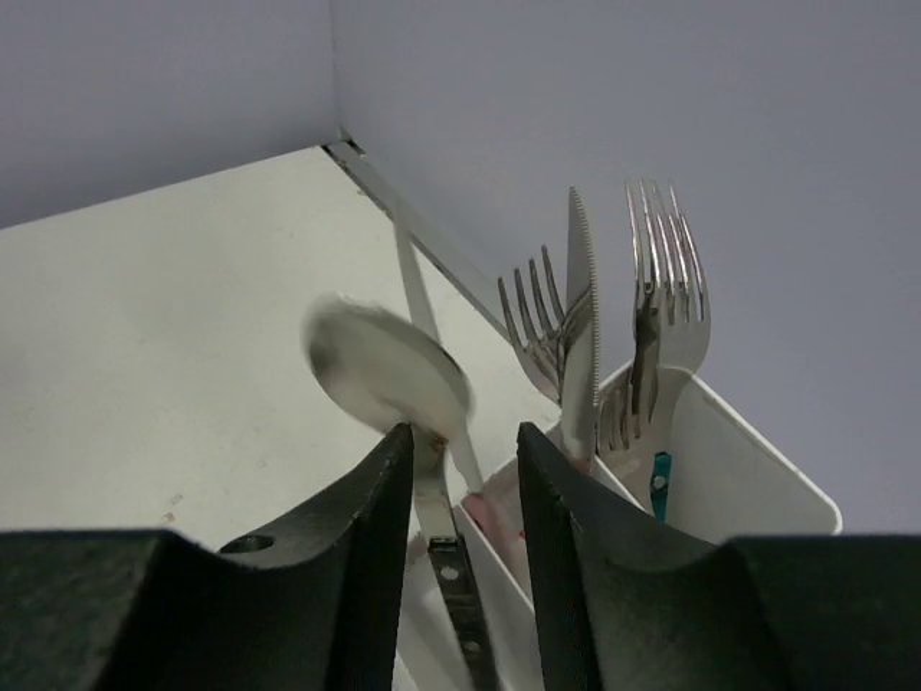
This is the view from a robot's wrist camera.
- the spoon at (x=390, y=367) fingertip range: 0.026m.
- lateral gap from the gripper to the holder stand forks at (x=669, y=290): 0.077m right.
- gripper lateral delta to the white compartment holder at (x=749, y=468): 0.109m right.
- camera range to the serrated knife at (x=579, y=318): 0.217m.
- L/R offset from the gripper to the serrated knife at (x=579, y=318): 0.042m right.
- the holder stand forks at (x=669, y=290) depth along approach from the jaw tips: 0.076m.
